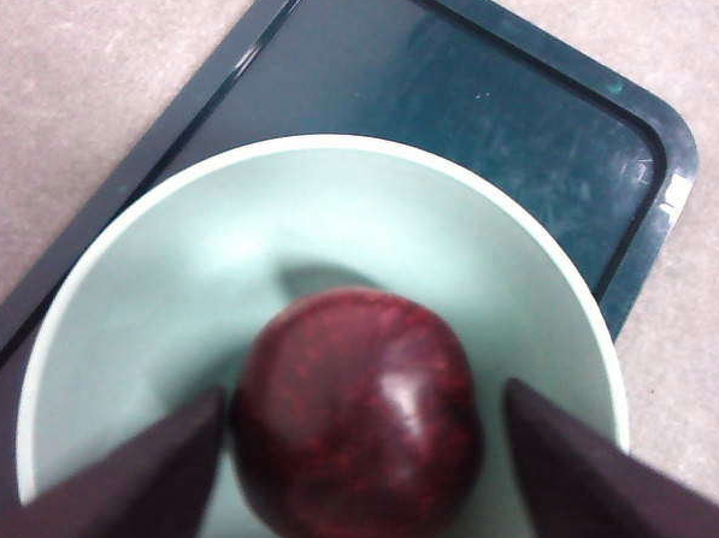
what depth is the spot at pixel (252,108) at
The spot at pixel (252,108) sits 7.4 inches from the camera.
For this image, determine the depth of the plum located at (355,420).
The photo places the plum located at (355,420) at a depth of 4.1 inches.
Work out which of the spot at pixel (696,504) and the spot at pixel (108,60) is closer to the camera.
In the comparison between the spot at pixel (696,504) and the spot at pixel (108,60), the closer to the camera is the spot at pixel (696,504).
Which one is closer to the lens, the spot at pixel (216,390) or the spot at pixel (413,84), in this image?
Comparing the spot at pixel (216,390) and the spot at pixel (413,84), the smaller distance from the camera belongs to the spot at pixel (216,390).
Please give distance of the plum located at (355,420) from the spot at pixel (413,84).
A string stretched from the plum located at (355,420) to the spot at pixel (413,84) would measure 5.2 inches.
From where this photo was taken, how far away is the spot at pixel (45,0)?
The estimated depth of the spot at pixel (45,0) from the camera is 7.9 inches.
